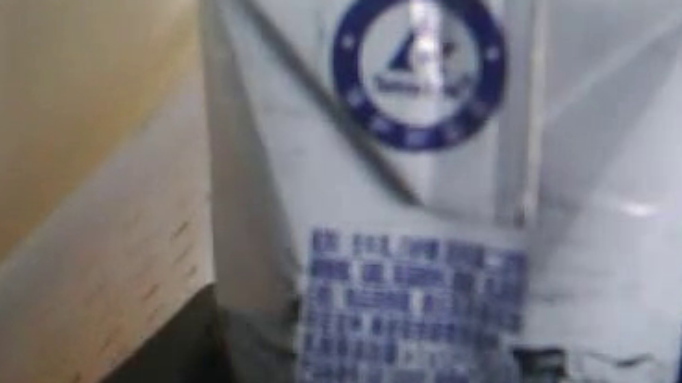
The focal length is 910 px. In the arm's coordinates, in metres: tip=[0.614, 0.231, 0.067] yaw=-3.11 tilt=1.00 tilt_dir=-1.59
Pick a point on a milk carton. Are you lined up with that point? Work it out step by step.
Milk carton: at (460, 243)
Where the gripper would land if lowered vertically: (447, 351)
Offset right in the image ~ -0.004 m
Offset up in the image ~ -0.009 m (as if seen from straight overhead; perspective puts the point's pixel above the landing spot)
Image right, in the arm's axes = (cos(yaw), sin(yaw)) = (cos(-3.11), sin(-3.11)) = (-1.000, -0.032)
Image up, in the arm's axes = (-sin(yaw), cos(yaw)) = (0.032, -1.000)
Move = offset right * image right + offset up * image up = -0.004 * (-1.000, -0.032) + (-0.009) * (0.032, -1.000) = (0.004, 0.009) m
Goal = tip + move = (0.614, 0.231) + (0.004, 0.009) = (0.618, 0.240) m
Distance to move = sqrt(0.004**2 + 0.009**2) = 0.010 m
Lined up (within 0.02 m)? 0.010 < 0.02, so yes
